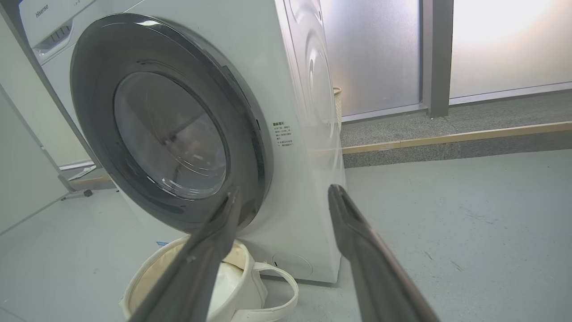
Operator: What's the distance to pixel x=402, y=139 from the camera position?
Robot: 93.9 cm from the camera.
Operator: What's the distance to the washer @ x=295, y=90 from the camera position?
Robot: 34.6 cm from the camera.
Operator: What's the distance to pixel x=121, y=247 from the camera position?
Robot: 95.6 cm from the camera.
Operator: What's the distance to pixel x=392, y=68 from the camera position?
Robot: 107.2 cm from the camera.
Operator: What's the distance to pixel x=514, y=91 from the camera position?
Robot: 97.4 cm from the camera.
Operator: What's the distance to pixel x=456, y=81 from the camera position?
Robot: 102.4 cm from the camera.
